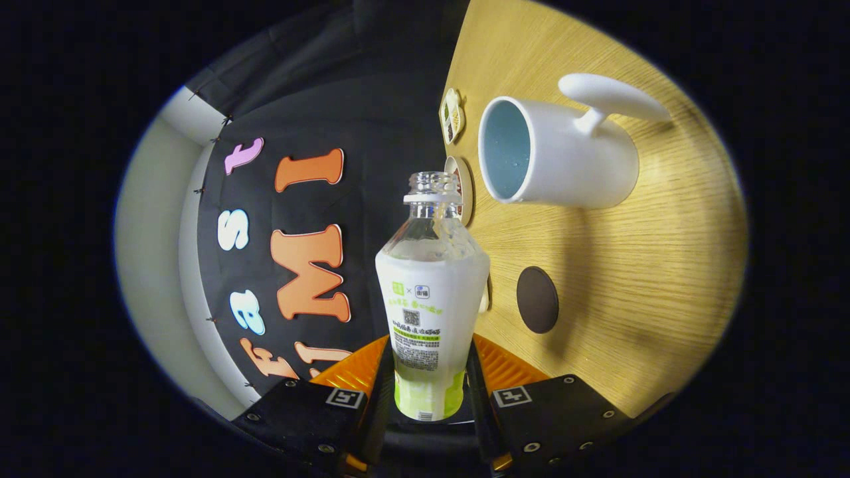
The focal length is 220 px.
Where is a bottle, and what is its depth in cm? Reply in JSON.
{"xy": [431, 299], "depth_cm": 9.3}
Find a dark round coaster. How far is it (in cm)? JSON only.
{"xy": [538, 299], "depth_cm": 25.7}
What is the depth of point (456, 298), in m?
0.095
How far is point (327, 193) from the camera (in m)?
0.676
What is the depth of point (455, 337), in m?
0.103
